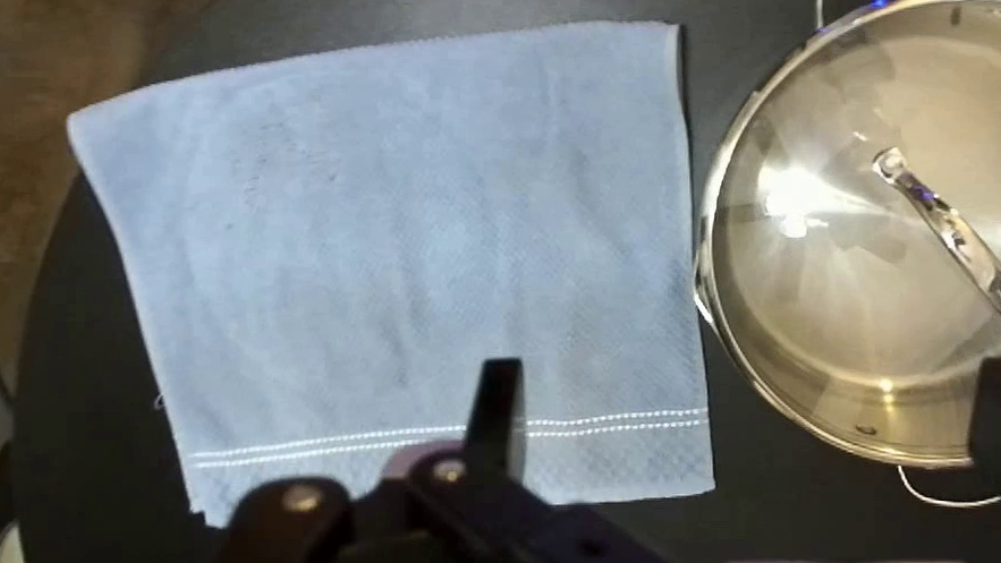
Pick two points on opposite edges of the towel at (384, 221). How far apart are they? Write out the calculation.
Actual size ≈ 28.4 cm
Endpoints: (370, 48), (403, 445)
Size in pixels = √((403 − 370)² + (445 − 48)²) = 398 px
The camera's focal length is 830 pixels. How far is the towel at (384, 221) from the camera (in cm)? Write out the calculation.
Distance = focal length × actual size / size in pixels = 830 × 28.4 / 398 = 59.2 cm
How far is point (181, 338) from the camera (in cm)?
62.4
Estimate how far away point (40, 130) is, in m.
1.432
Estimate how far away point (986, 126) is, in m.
0.519
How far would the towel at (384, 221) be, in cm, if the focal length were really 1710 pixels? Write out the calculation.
Distance = focal length × actual size / size in pixels = 1710 × 28.4 / 398 = 122.0 cm
